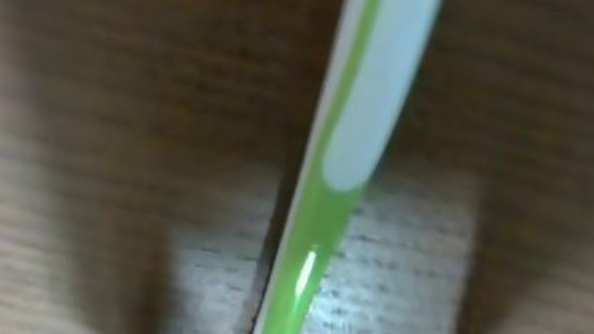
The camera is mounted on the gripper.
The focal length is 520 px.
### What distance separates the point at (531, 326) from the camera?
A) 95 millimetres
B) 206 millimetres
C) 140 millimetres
A) 95 millimetres

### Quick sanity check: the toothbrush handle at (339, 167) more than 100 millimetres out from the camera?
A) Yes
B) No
B) No

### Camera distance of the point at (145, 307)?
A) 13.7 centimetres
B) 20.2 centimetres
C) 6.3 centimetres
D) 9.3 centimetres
D) 9.3 centimetres

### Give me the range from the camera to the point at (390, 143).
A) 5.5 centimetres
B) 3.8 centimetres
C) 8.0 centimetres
C) 8.0 centimetres

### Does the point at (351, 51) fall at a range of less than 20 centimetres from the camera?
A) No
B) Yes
B) Yes

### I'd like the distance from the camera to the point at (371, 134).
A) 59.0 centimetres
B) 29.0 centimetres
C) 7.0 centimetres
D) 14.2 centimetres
C) 7.0 centimetres

